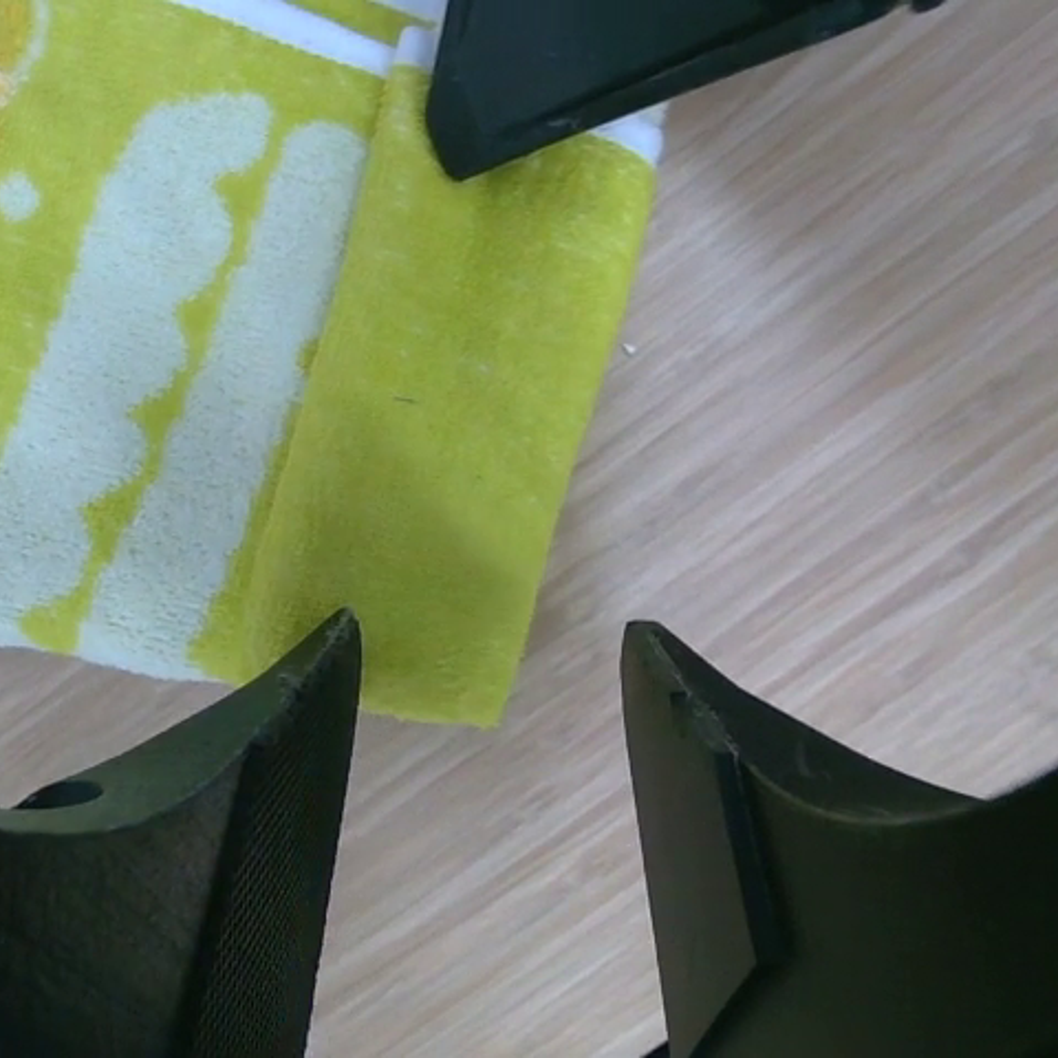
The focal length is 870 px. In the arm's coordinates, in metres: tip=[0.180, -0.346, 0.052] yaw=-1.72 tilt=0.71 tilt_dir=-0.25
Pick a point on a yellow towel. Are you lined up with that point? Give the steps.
Yellow towel: at (186, 373)
Going straight down, the gripper lands at: (491, 611)
Gap right in the picture ≈ -0.055 m
Gap up in the picture ≈ 0.045 m
Picture right, in the arm's axes = (cos(yaw), sin(yaw)) = (cos(-1.72), sin(-1.72)) = (-0.149, -0.989)
Picture up, in the arm's axes = (-sin(yaw), cos(yaw)) = (0.989, -0.149)
Move = gap right × picture right + gap up × picture up = -0.055 × (-0.149, -0.989) + 0.045 × (0.989, -0.149) = (0.053, 0.048) m
Target = tip + move = (0.180, -0.346) + (0.053, 0.048) = (0.233, -0.298) m
Distance to move = √(0.053² + 0.048²) = 0.072 m
Lined up (within 0.02 m)? 0.072 ≥ 0.02, so no
